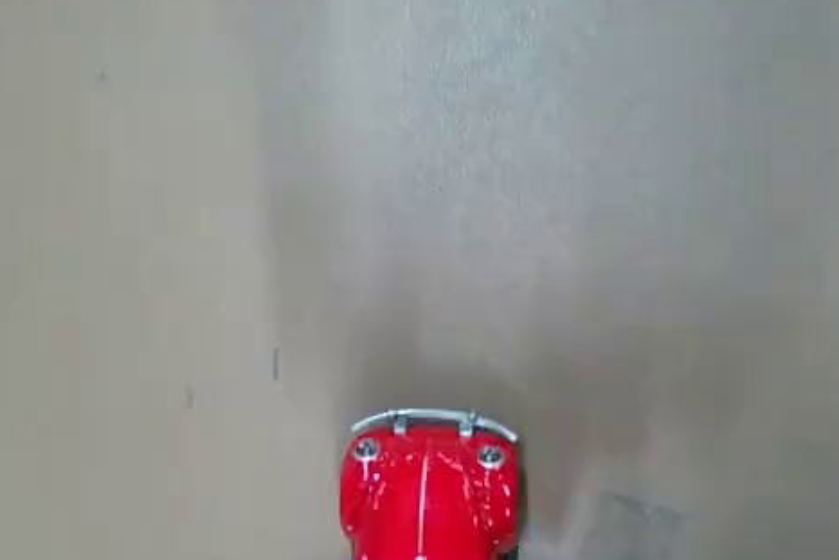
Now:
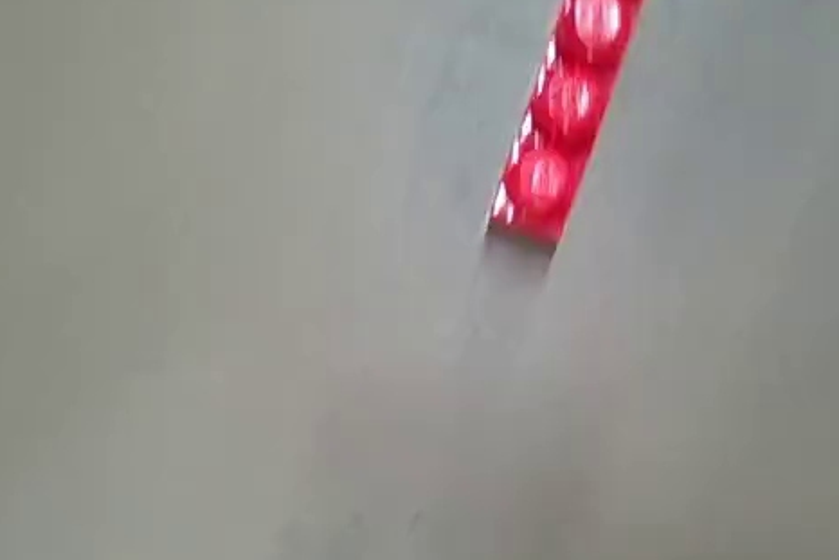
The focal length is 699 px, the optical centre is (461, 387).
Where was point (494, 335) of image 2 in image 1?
[271, 4]
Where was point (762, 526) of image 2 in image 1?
out of view
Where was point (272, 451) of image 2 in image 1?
[29, 339]
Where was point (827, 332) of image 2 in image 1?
out of view
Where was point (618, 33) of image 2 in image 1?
out of view
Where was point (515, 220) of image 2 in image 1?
out of view
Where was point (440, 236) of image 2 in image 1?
out of view
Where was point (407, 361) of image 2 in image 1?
[156, 111]
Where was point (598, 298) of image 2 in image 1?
out of view
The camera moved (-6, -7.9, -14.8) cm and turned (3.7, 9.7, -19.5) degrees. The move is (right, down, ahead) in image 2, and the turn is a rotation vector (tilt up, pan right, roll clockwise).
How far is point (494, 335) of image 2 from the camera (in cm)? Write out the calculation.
Same point in image 1: (271, 4)
Lens distortion: small
Corrected for the turn = (271, 4) rotated by (-3.7, -9.7, 19.5) degrees = (285, -17)
Shift in y = -17 - 335 = -352 px
Pixels from centre = -17 - 387 = -404 px
Depth = (focal length × move down - pixels from centre × move ahead) / shift = (699 × (-7.9) - (-404) × (-14.8)) / (-352) = (-5522.1 - 5979.2) / (-352) = -11501.3 / (-352) = 32.7 cm
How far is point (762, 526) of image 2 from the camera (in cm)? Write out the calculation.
Same point in image 1: out of view, so can't triangulate
Depth ≈ 33.1 cm
